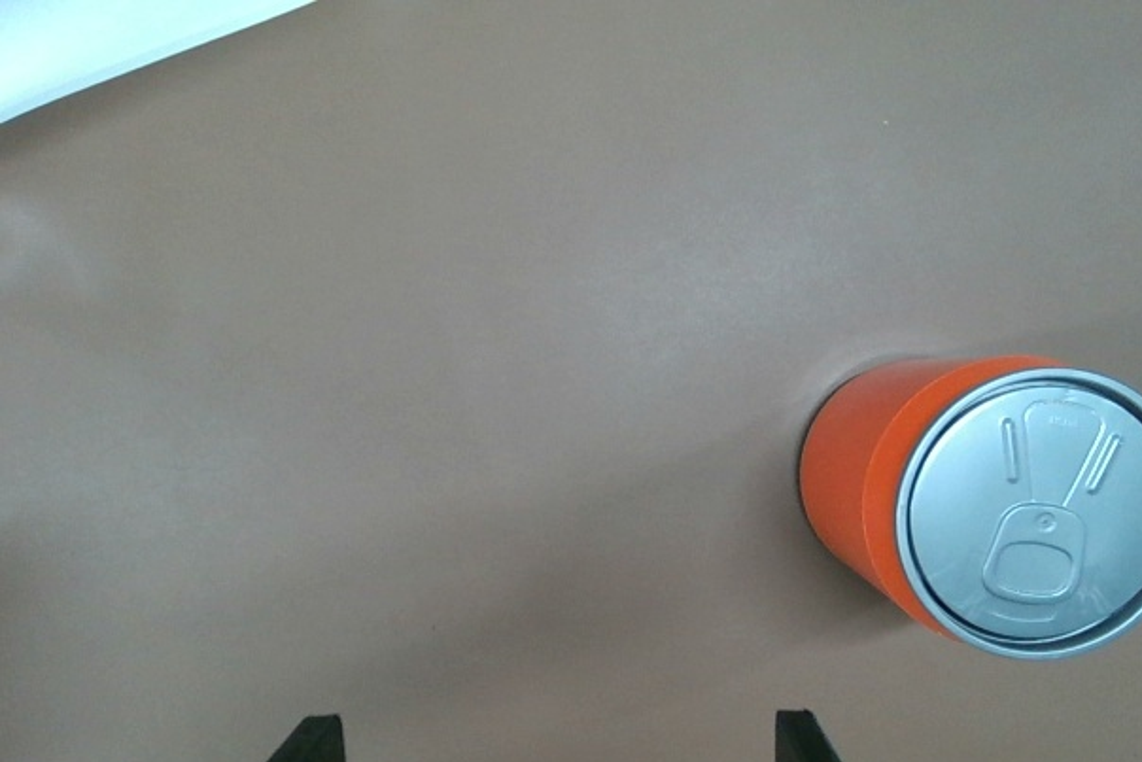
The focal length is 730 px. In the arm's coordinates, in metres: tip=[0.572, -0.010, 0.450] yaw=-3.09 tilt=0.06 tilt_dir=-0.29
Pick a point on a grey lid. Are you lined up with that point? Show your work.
Grey lid: at (1044, 515)
Going straight down, the gripper lands at: (624, 476)
Offset right in the image ≈ 0.239 m
Offset up in the image ≈ 0.002 m
Image right, in the arm's axes = (cos(yaw), sin(yaw)) = (cos(-3.09), sin(-3.09)) = (-0.999, -0.052)
Image up, in the arm's axes = (-sin(yaw), cos(yaw)) = (0.052, -0.999)
Move = offset right × image right + offset up × image up = 0.239 × (-0.999, -0.052) + 0.002 × (0.052, -0.999) = (-0.239, -0.014) m
Target = tip + move = (0.572, -0.010) + (-0.239, -0.014) = (0.333, -0.024) m
Distance to move = √((-0.239)² + (-0.014)²) = 0.239 m
Lined up (within 0.02 m)? 0.239 ≥ 0.02, so no
